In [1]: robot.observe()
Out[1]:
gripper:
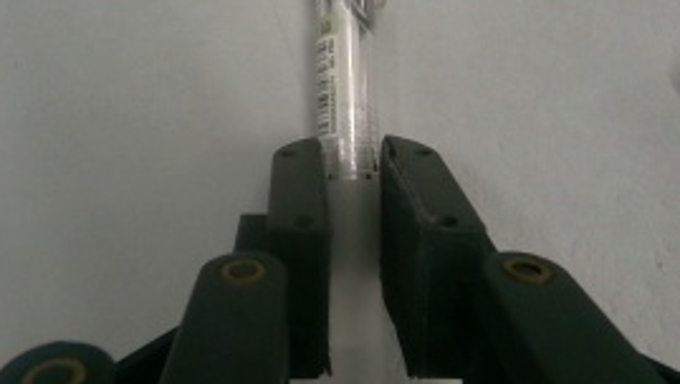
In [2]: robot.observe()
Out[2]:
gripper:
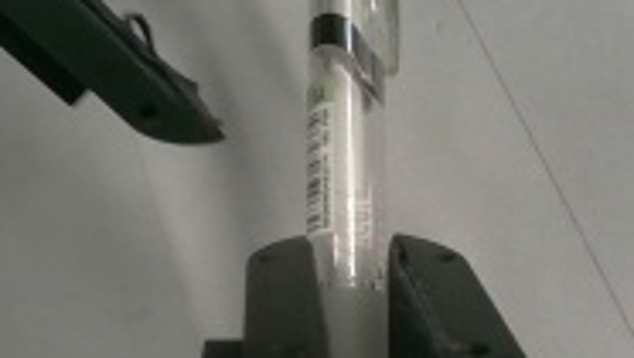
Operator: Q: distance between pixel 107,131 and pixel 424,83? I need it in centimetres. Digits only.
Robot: 8.1
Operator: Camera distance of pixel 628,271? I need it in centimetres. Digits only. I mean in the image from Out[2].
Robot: 17.0
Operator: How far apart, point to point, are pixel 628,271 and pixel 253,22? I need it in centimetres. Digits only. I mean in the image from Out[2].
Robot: 11.2
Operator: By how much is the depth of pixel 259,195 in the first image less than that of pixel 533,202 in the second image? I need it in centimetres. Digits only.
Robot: 6.6
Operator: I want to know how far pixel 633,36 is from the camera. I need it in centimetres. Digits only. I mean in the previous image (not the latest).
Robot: 11.8
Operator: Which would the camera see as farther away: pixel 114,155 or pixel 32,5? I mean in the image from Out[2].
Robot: pixel 114,155
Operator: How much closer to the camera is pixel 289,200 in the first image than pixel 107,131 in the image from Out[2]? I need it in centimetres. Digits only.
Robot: 10.9
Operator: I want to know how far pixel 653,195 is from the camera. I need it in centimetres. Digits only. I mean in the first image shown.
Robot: 11.7
